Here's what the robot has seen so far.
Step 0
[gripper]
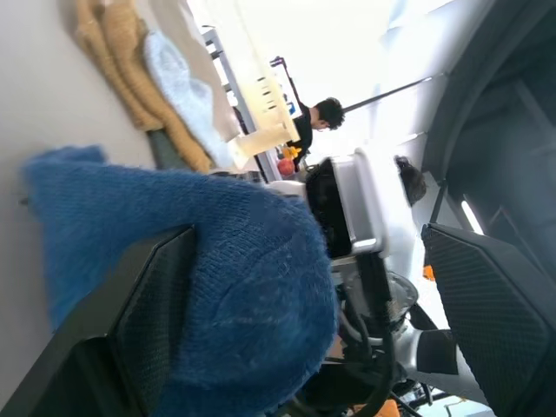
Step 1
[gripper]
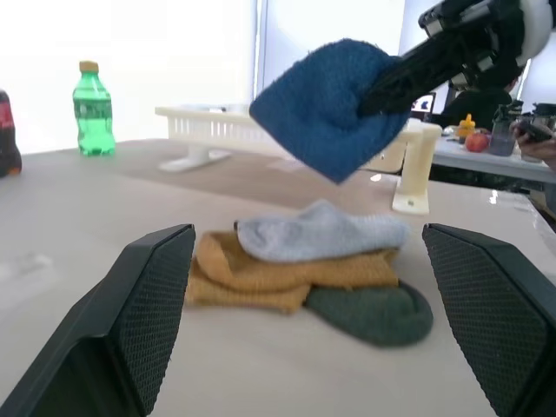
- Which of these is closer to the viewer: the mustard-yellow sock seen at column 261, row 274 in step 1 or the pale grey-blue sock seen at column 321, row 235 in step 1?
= mustard-yellow sock
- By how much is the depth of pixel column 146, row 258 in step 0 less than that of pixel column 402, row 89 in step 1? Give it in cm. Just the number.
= 15.6
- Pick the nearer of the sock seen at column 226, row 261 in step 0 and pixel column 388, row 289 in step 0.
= sock seen at column 226, row 261 in step 0
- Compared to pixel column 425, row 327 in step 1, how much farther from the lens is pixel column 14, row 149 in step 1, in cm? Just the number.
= 28.5
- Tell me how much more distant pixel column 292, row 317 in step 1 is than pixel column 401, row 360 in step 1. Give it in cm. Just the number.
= 3.2
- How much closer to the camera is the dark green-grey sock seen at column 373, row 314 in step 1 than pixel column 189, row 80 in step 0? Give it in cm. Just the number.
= 11.4
